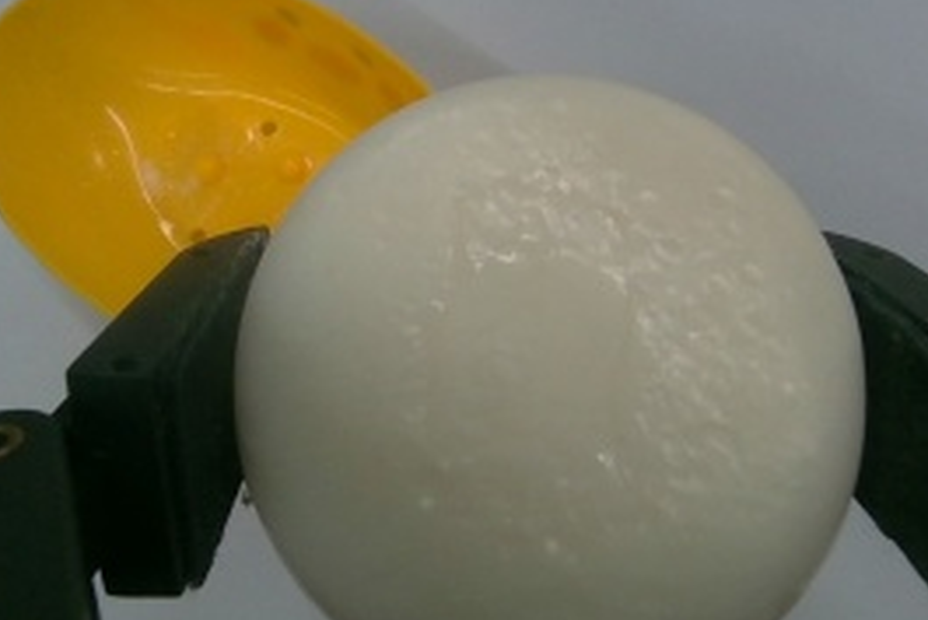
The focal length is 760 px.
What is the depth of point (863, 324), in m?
0.08
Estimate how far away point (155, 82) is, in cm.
17.9
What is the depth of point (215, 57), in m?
0.18
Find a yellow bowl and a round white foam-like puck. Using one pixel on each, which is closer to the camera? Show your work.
Yellow bowl: at (173, 85), depth ≈ 18.0 cm
Round white foam-like puck: at (548, 348), depth ≈ 7.3 cm
Compare the depths: 7.3 < 18.0
Answer: round white foam-like puck
